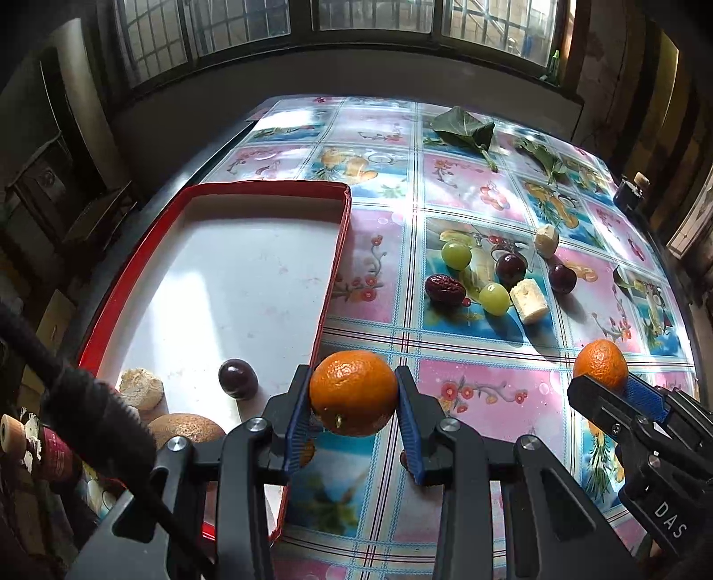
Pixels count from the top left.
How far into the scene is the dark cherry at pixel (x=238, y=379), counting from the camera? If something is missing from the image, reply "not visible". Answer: 15.1 cm.
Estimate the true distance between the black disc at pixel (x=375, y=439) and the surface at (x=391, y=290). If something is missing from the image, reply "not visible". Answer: not visible
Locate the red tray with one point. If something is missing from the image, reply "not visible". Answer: (x=332, y=277)
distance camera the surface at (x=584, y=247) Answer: 24.7 cm.
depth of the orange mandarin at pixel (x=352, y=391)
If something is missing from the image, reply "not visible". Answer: 9.5 cm.
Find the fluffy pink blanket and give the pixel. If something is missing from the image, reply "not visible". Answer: not visible
